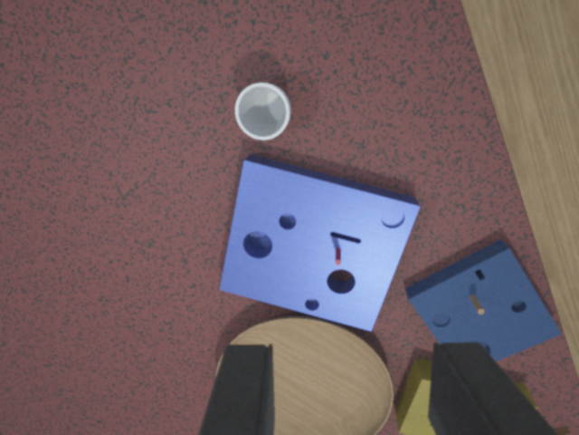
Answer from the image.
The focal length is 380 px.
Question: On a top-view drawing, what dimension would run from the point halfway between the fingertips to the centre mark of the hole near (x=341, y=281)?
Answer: 0.133 m

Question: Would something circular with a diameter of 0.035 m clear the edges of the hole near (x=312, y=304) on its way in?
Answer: No

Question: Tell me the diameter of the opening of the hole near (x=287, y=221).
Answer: 0.018 m

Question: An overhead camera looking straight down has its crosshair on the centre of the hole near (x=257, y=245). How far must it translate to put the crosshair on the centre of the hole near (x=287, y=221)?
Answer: 0.043 m

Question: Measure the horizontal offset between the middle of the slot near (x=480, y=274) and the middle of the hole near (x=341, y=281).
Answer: 0.142 m

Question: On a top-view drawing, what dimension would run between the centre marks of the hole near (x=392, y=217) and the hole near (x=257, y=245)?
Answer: 0.142 m

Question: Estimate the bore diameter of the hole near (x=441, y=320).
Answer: 0.019 m

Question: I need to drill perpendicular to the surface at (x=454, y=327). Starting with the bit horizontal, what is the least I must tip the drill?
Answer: 90 degrees

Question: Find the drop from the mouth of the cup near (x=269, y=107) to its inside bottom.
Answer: 0.037 m

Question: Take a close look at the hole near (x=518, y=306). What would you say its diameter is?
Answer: 0.015 m

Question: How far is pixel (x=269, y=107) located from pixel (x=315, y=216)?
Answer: 0.117 m

